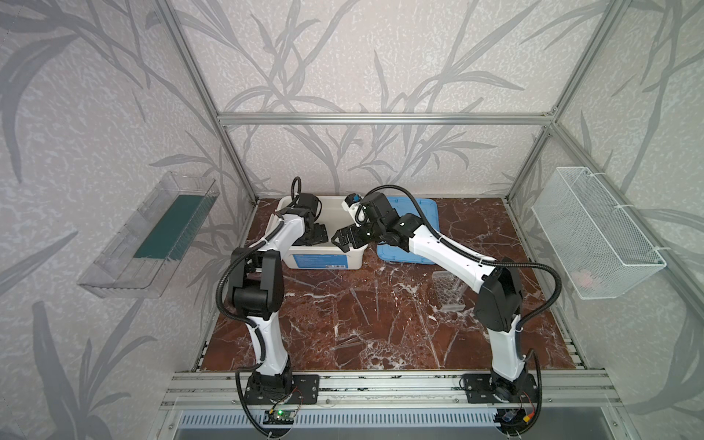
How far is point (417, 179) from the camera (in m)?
1.22
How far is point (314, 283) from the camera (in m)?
0.97
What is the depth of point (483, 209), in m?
1.20
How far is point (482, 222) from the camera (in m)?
1.16
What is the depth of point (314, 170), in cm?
117.4
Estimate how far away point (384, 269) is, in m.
1.00
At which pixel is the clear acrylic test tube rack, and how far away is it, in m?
(444, 282), 0.940 m
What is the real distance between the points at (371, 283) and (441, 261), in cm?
43.9
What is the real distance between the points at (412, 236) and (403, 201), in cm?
63.5
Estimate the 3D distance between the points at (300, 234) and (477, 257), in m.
0.44
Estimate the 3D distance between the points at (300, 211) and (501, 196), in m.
0.99
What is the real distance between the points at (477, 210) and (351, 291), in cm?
66.3
